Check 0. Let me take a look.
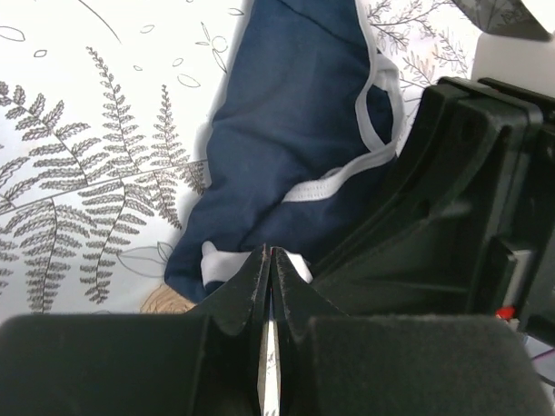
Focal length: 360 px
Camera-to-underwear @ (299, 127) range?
About 17.6cm.
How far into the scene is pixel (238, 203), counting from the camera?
About 16.2cm.
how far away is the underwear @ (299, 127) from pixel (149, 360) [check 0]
About 15.6cm.
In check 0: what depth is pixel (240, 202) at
About 16.3cm.
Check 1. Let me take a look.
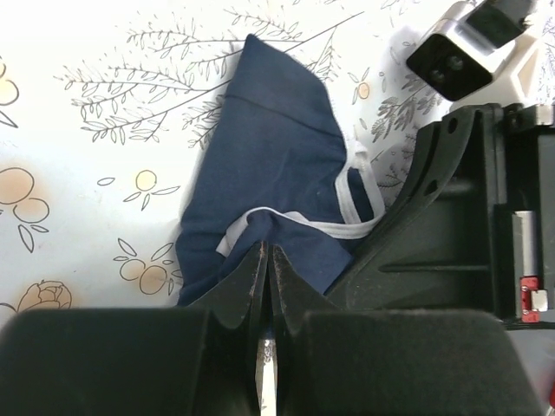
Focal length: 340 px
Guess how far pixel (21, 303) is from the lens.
About 11.7cm.
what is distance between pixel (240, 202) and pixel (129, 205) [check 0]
About 4.7cm.
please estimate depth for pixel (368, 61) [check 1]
About 19.3cm.
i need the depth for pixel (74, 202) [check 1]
About 12.0cm.
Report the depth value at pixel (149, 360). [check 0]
About 3.1cm.
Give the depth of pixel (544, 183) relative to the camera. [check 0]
About 12.1cm.
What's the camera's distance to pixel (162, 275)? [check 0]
About 16.1cm.
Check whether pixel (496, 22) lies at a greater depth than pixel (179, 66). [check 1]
Yes.
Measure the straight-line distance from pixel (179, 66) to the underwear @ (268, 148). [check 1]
About 5.2cm.
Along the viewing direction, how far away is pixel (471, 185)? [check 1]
About 16.1cm.
